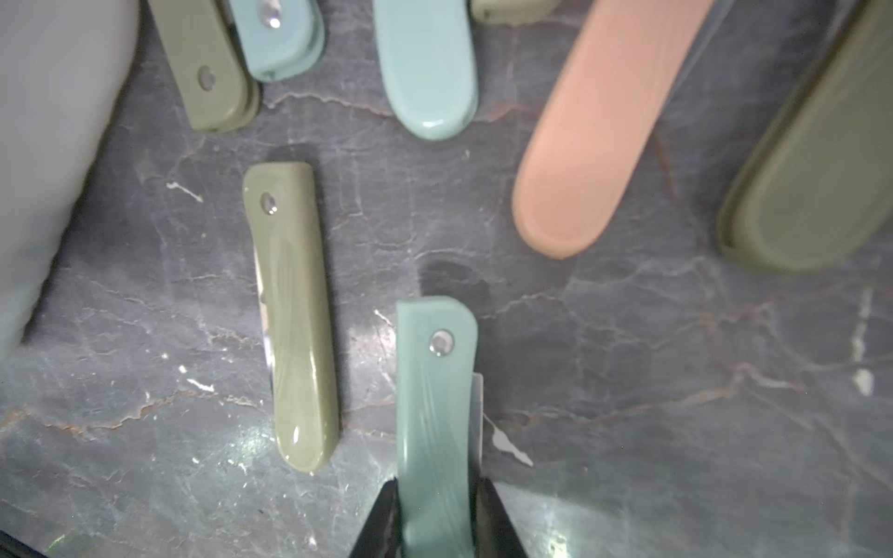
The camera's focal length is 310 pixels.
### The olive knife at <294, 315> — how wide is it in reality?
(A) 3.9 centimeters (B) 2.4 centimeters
(B)

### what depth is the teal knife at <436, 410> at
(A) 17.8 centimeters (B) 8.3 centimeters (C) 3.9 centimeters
(B)

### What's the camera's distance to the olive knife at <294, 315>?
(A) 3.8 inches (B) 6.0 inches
(A)

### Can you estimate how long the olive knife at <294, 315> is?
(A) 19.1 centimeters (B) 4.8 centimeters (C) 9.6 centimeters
(C)

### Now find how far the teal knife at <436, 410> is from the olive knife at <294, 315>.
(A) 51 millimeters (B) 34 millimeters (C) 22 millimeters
(A)

